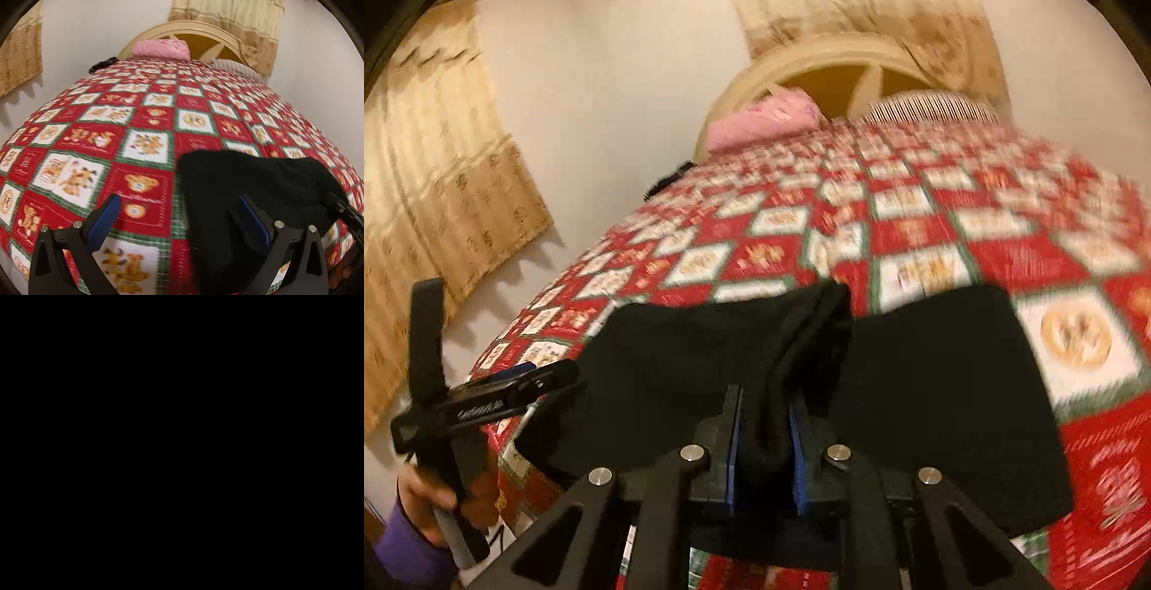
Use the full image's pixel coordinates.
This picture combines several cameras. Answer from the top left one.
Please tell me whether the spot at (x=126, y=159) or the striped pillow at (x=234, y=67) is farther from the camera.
striped pillow at (x=234, y=67)
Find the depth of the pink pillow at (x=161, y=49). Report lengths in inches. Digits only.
40.6
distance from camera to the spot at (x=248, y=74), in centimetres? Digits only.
117.3
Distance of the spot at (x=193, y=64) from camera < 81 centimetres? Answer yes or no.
no
